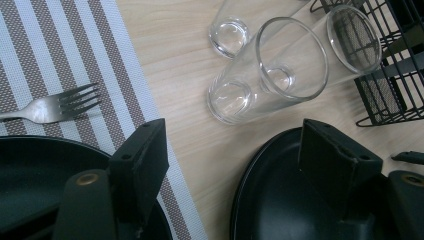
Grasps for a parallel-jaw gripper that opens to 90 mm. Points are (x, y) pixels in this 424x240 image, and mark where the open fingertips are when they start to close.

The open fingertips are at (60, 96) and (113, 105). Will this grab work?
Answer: No

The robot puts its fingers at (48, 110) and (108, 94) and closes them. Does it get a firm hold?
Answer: No

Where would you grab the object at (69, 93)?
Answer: [[71, 65], [92, 139]]

